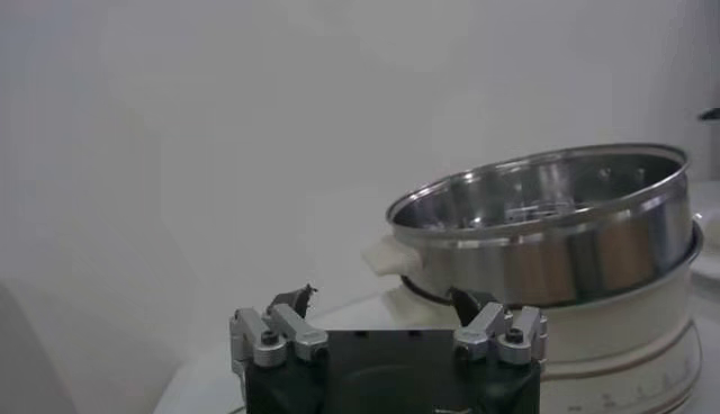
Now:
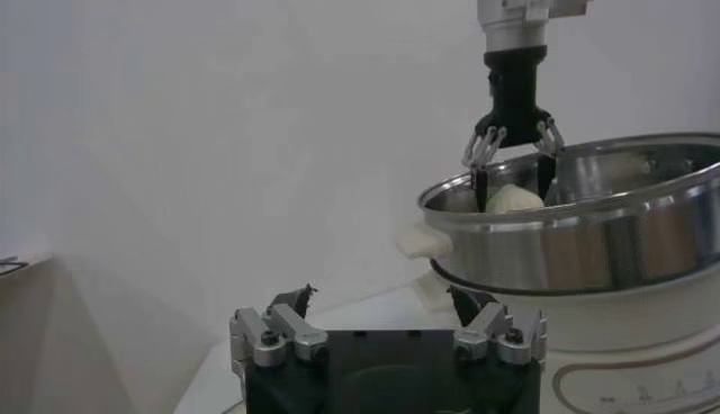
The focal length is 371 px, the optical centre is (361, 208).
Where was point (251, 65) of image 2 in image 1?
[210, 74]
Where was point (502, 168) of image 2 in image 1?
[469, 177]
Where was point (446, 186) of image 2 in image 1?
[413, 197]
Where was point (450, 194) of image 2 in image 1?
[418, 206]
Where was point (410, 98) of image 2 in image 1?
[375, 106]
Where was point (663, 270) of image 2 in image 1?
[623, 281]
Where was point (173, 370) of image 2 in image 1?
[135, 395]
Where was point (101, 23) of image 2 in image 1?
[42, 27]
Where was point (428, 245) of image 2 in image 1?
[396, 261]
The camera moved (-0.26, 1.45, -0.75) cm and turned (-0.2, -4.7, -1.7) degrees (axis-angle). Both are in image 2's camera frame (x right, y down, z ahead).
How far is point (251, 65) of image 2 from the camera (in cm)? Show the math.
Match in image 1: (210, 74)
Lens distortion: small
Without the rotation = (210, 74) rotated by (0.2, 4.7, 1.7) degrees = (248, 73)
Parallax in y = 73 - 65 = 8 px, too small to triangulate
Estimated depth ≈ 64.0 cm
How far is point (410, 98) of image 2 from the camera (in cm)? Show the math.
Match in image 1: (375, 106)
Lens distortion: small
Without the rotation = (375, 106) rotated by (0.2, 4.7, 1.7) degrees = (409, 105)
Parallax in y = 105 - 98 = 7 px, too small to triangulate
Estimated depth ≈ 68.4 cm
